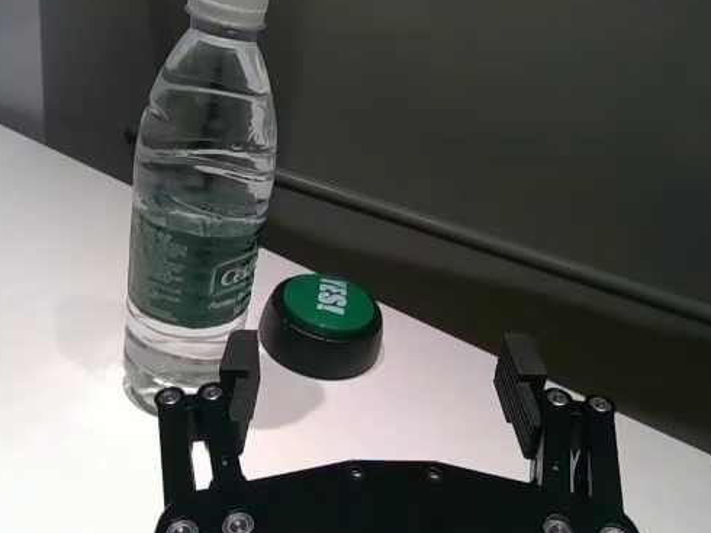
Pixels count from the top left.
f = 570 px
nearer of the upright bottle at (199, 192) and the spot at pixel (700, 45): upright bottle at (199, 192)
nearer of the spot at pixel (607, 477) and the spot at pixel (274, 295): spot at pixel (607, 477)
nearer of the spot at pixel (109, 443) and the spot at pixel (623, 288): spot at pixel (109, 443)
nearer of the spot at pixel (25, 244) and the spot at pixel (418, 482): spot at pixel (418, 482)
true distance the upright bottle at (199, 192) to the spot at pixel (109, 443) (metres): 0.139
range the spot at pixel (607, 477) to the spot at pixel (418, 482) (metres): 0.047
